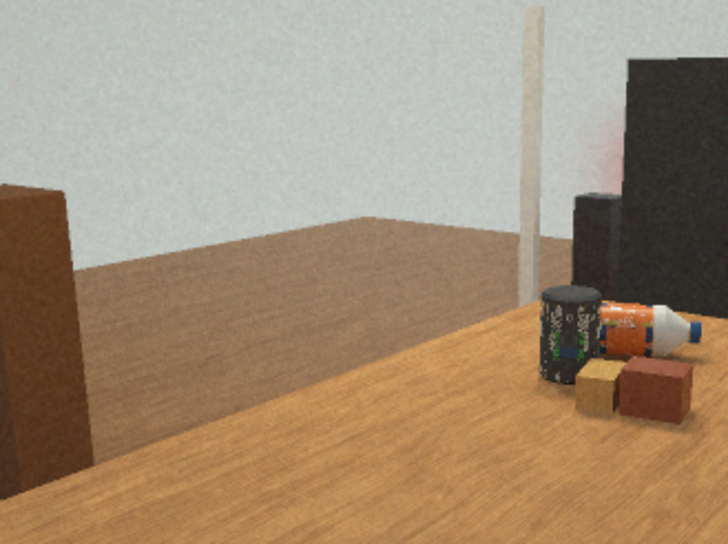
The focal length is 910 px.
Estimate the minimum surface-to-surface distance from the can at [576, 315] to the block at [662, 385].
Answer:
7.0 cm
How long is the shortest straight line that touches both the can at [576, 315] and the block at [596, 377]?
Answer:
1.9 cm
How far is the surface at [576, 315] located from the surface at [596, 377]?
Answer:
9.9 cm
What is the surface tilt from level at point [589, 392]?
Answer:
90°
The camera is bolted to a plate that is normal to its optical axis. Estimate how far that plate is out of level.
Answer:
78°
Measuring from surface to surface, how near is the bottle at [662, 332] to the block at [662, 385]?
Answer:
14.7 cm
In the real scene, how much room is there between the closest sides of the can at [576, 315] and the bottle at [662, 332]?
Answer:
3.7 cm
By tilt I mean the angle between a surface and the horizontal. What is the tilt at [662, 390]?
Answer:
90°
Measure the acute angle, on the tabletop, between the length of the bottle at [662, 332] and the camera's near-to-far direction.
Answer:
74°
